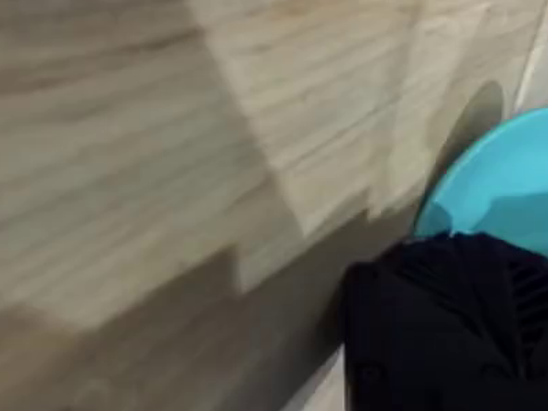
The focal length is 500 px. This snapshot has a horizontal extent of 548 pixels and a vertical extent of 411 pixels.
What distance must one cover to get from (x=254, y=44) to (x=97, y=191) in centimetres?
3.5

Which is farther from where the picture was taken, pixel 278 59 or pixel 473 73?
pixel 473 73

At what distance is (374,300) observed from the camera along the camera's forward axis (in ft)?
0.485

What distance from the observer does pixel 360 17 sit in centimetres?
10.7

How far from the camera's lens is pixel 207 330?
0.105 metres

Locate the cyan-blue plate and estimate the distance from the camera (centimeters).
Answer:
(517, 180), 18.9 centimeters

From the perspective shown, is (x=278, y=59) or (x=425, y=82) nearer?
(x=278, y=59)

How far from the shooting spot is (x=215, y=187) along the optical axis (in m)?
0.090

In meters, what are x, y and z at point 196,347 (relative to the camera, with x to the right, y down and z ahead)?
(-0.015, 0.029, 0.104)

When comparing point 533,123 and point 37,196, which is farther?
point 533,123

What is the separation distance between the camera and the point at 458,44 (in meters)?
0.158

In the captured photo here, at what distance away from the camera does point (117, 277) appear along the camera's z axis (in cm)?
8.0

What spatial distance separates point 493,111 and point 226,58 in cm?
18.2

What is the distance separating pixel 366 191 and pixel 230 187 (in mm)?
60

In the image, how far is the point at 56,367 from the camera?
77 millimetres

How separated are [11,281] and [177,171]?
0.090 feet

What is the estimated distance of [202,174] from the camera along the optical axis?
3.39 inches

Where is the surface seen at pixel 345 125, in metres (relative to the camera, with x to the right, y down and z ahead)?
(0.017, -0.019, 0.119)
